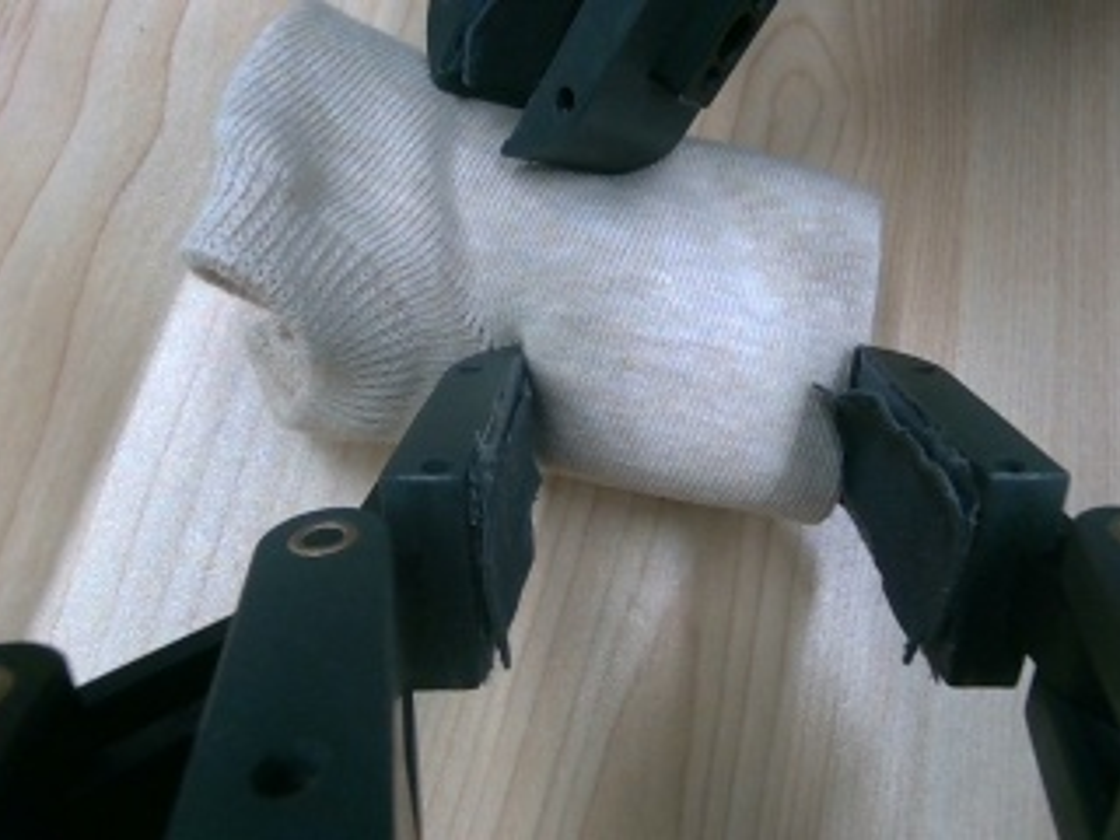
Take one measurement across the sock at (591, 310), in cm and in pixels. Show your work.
Actual span ≈ 7.1 cm
Edge pixels: (216, 182), (812, 386)
Span in pixels = √((812 - 216)² + (386 - 182)²) = 630 px
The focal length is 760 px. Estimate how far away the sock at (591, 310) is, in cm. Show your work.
Distance = focal length × actual span / span in pixels = 760 × 7.1 / 630 = 8.6 cm
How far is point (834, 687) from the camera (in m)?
0.111
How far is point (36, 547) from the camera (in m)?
0.109
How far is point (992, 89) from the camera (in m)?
0.152
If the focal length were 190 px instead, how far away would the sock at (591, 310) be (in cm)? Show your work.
Distance = focal length × actual span / span in pixels = 190 × 7.1 / 630 = 2.1 cm
